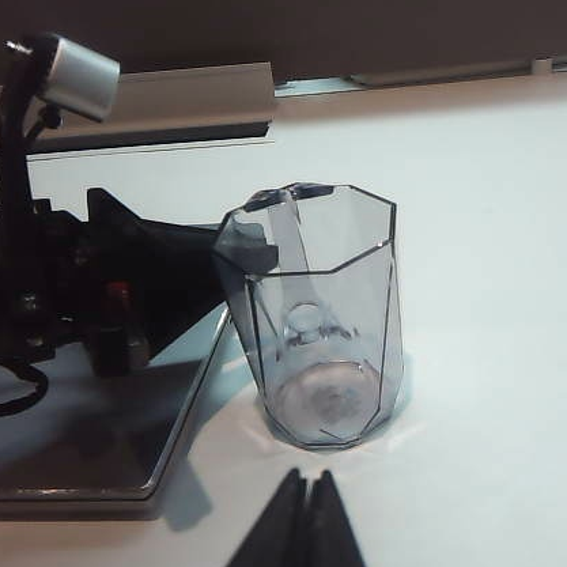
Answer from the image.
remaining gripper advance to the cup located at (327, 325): 13.0 cm
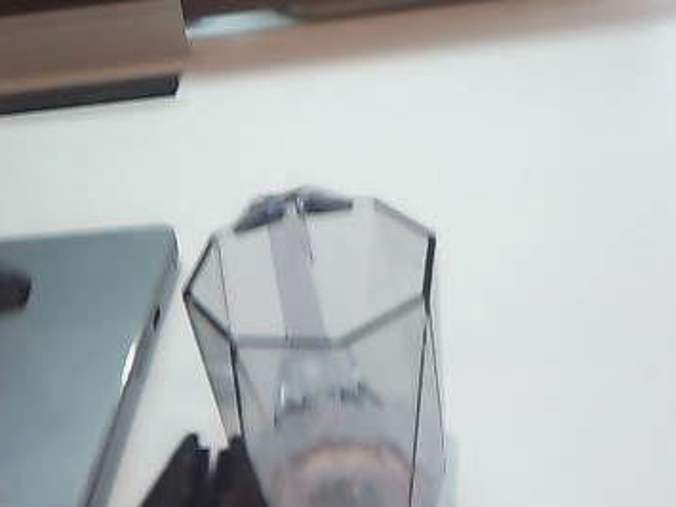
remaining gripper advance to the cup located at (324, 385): 12.4 cm
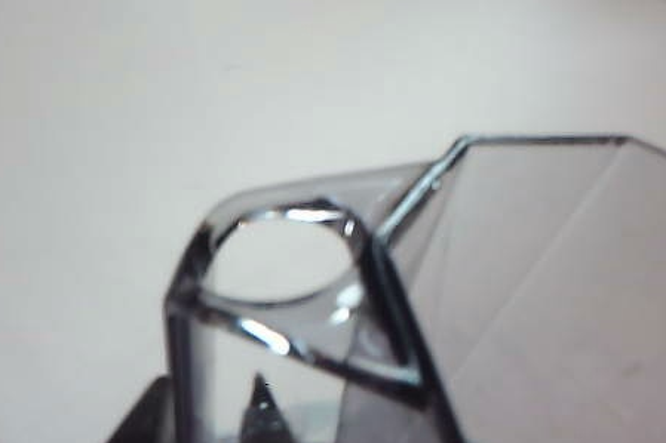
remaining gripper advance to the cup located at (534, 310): 10.2 cm
